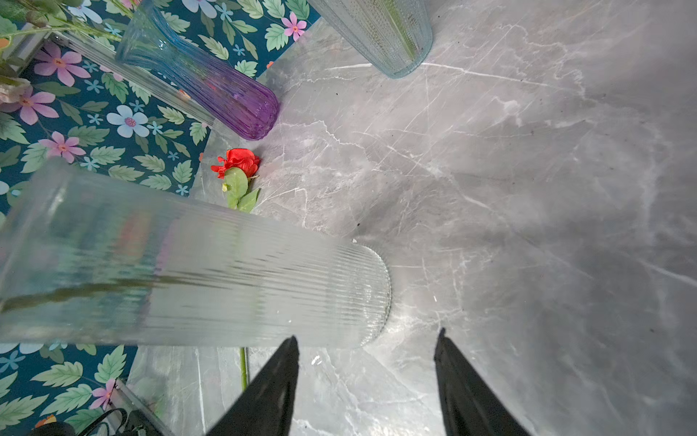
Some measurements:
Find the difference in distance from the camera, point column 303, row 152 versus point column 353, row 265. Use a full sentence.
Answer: From the camera, point column 303, row 152 is more distant than point column 353, row 265 by 7.5 inches.
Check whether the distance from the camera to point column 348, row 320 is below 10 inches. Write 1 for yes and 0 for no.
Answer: 1
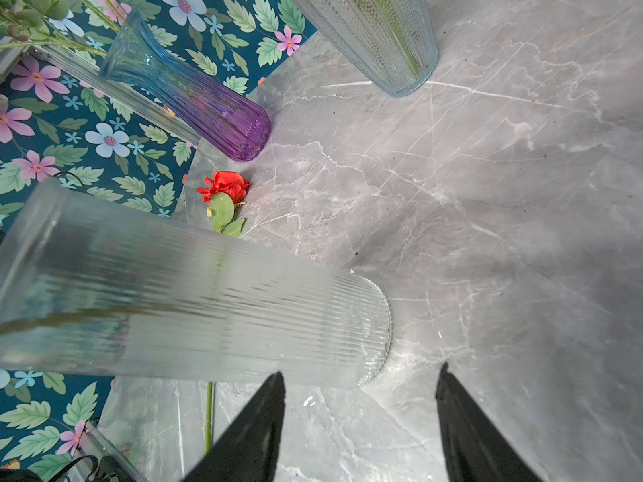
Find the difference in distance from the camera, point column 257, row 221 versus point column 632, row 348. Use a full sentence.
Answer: From the camera, point column 257, row 221 is more distant than point column 632, row 348 by 12.6 inches.
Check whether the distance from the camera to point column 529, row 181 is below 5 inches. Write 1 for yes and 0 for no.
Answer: 0
